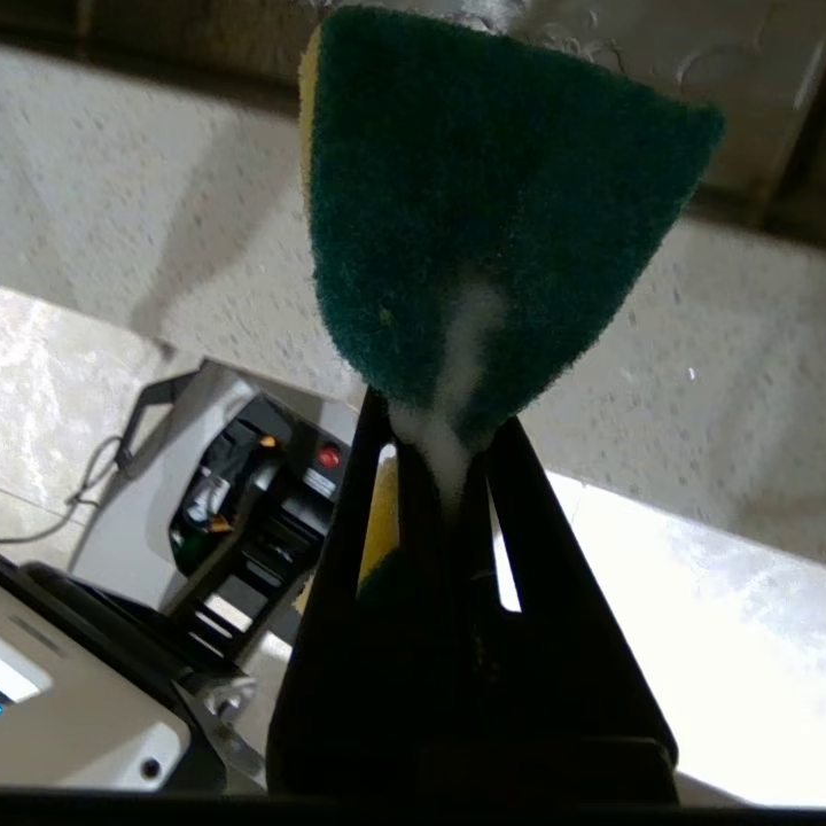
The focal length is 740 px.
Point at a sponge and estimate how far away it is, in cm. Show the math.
Position in the image: (505, 164)
Edge pixels: (393, 418), (530, 46)
Span in the image = √((530 − 393)² + (418 − 46)²) = 396 px
True span ≈ 5.0 cm
Depth = focal length × true span / span in the image = 740 × 5.0 / 396 = 9.3 cm
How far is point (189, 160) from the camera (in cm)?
28.8
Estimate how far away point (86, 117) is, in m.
0.296
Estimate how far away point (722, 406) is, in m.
0.258
